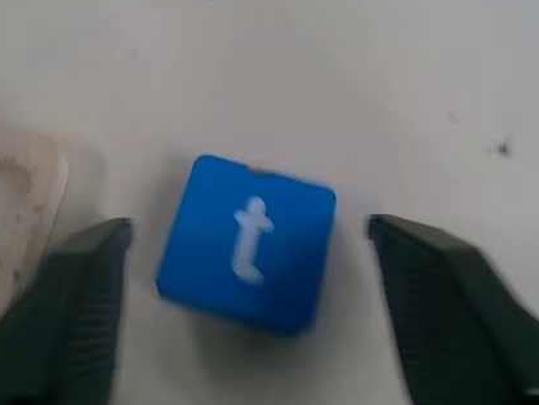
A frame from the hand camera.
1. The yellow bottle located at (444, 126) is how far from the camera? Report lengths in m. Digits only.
not in frame
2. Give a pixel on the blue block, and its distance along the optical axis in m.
(249, 245), 0.100 meters
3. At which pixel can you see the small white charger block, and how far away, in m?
no small white charger block in this image
